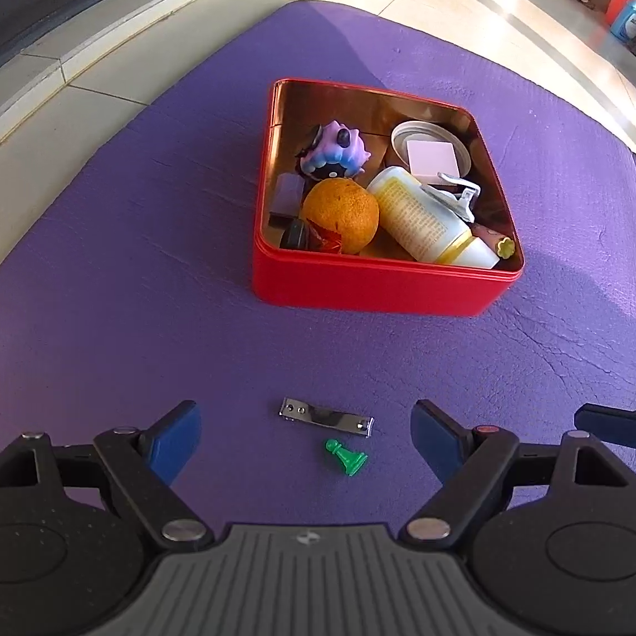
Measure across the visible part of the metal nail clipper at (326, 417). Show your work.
Actual size ≈ 5.7 cm
Opposite edges: (280, 407), (371, 428)
Apparent size = √((371 - 280)² + (428 - 407)²) = 93 px
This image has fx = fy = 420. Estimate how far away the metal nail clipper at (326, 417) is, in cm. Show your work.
Depth = focal length × actual size / apparent size = 420 × 5.7 / 93 = 25.7 cm
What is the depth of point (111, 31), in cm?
42.2
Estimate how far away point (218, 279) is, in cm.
29.0
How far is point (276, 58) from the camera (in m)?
0.431
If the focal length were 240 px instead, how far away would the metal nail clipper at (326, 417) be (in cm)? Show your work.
Depth = focal length × actual size / apparent size = 240 × 5.7 / 93 = 14.7 cm
